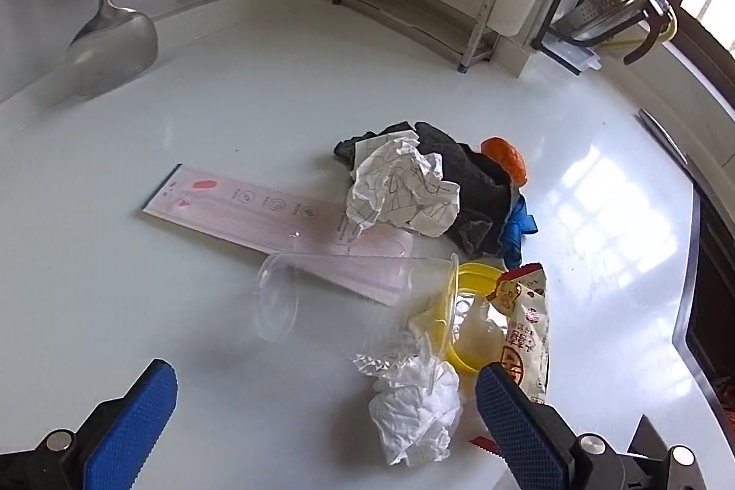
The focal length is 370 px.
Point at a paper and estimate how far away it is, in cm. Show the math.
Location: (399, 188)
Opposite edges: (351, 175), (459, 188)
Size in the image = √((459 - 351)² + (188 - 175)²) = 109 px
Real size ≈ 6.6 cm
Depth = focal length · real size / size in the image = 370 · 6.6 / 109 = 22.4 cm
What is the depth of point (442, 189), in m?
0.217
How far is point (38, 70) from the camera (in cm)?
25.7
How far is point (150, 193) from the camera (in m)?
0.254
